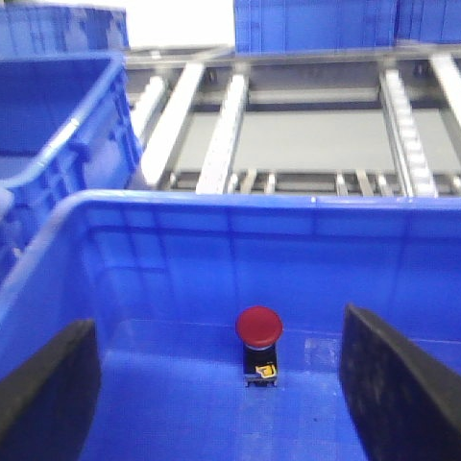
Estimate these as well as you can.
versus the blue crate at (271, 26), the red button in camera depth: closer
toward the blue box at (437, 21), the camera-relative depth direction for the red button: farther
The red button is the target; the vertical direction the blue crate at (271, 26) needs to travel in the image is down.
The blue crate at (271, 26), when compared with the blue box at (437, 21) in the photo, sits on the left.
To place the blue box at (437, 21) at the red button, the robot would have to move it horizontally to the left in the image.
